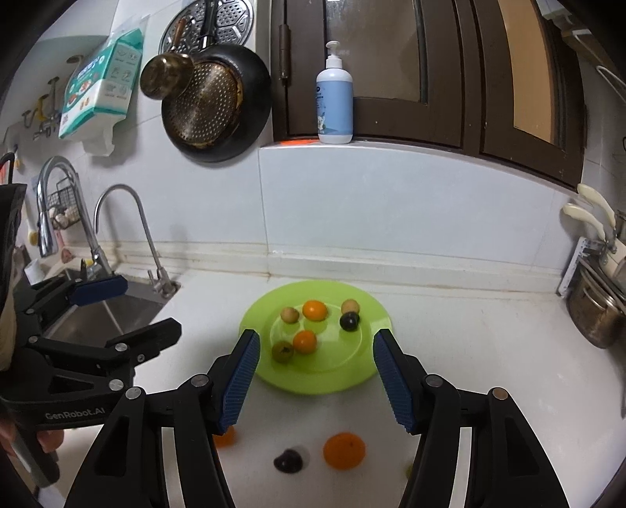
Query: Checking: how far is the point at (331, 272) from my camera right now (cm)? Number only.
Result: 45.4
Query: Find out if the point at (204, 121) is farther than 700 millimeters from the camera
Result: no
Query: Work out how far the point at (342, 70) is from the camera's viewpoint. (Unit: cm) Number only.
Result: 28.4
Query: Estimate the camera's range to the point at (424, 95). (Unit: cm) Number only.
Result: 32.4
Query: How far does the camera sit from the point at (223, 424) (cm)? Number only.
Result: 6.2
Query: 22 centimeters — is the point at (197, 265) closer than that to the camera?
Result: no
